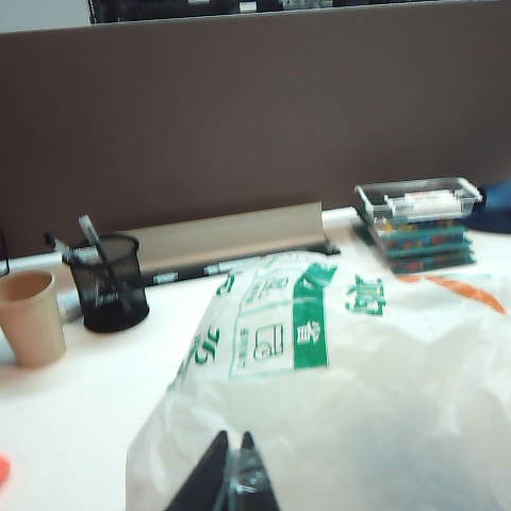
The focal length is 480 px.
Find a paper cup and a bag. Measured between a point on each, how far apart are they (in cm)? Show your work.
Paper cup: at (31, 340), depth ≈ 54.1 cm
Bag: at (407, 393), depth ≈ 28.4 cm
Offset in the image plane ≈ 35.2 cm
Depth offset = 54.1 - 28.4 = 25.7 cm
Total distance = √(offset in the image plane² + depth offset²) = √(35.2² + 25.7²) = 43.6 cm
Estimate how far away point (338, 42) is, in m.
0.744
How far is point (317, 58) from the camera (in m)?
0.747
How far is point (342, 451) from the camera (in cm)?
28.0
